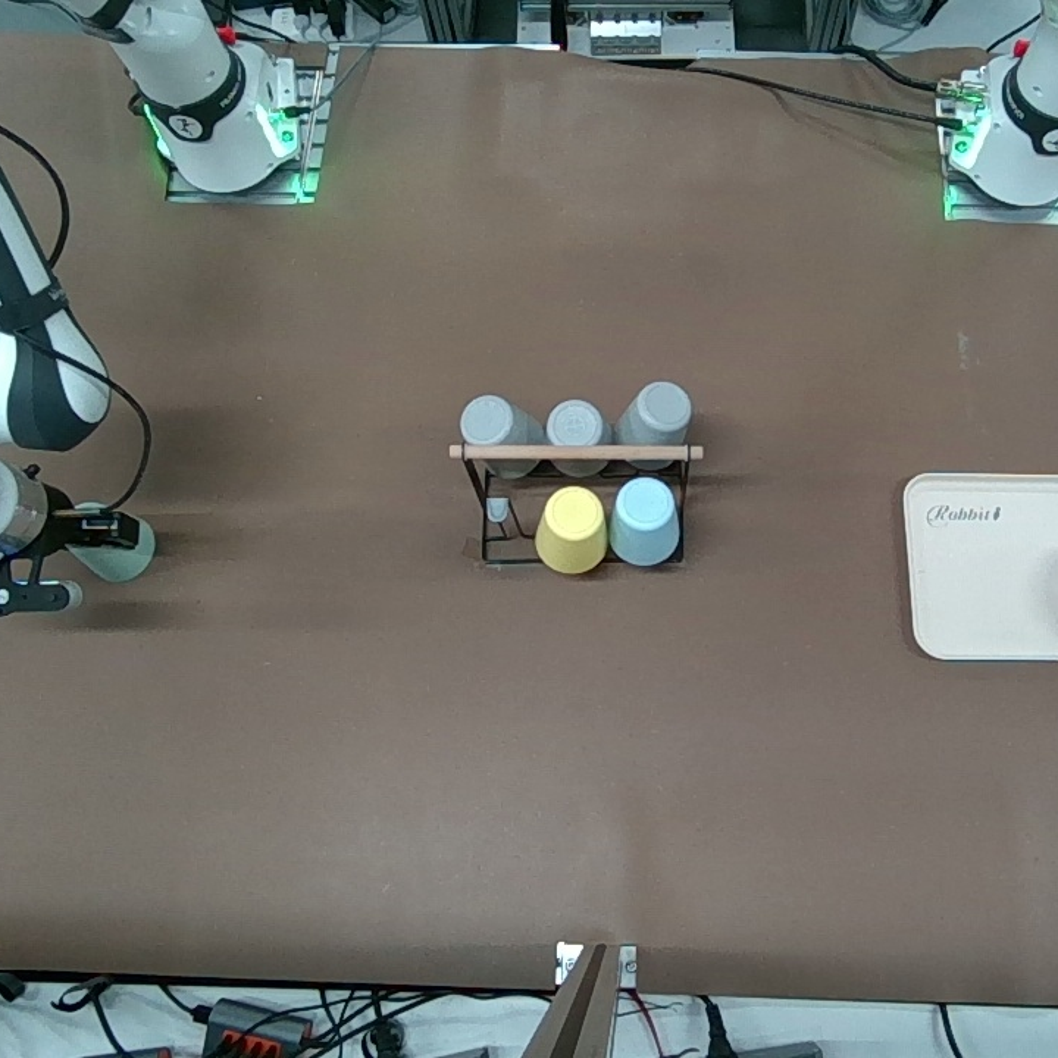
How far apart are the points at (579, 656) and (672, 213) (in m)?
0.591
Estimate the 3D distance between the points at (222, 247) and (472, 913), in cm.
88.1
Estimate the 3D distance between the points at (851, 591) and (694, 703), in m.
0.223
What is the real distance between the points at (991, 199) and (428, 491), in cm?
82.8
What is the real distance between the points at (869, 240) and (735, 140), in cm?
22.6
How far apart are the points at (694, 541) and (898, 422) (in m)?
0.295
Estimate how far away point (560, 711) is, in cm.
105.1
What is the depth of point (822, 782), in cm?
102.8
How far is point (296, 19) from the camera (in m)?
2.223
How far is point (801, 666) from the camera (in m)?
1.068
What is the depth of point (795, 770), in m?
1.030
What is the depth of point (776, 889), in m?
0.992
